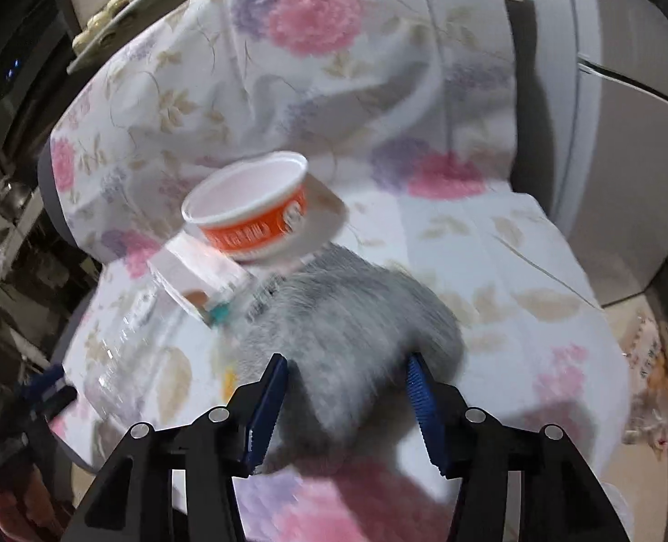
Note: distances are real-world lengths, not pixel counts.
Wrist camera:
[request] How far does the point at [157, 391] sit from the point at [337, 491]?
[reply] Around 191 mm.
[request] Tell me how far into the scene the point at [157, 391] sits, measured from the camera.
[reply] Around 213 mm.
[request] What's the distance to the point at [337, 491] from the camera position?
[reply] Around 133 mm.
[request] More than 80 mm between the camera and the point at [288, 290]? Return a boolean.
[reply] True
[request] Of the point at [277, 220] and the point at [405, 452], which is a longer way from the camera?
[reply] The point at [277, 220].
[request] Report the depth value at the point at [533, 168].
[reply] Around 390 mm.
[request] What is the depth value of the point at [361, 520]?
[reply] Around 117 mm.
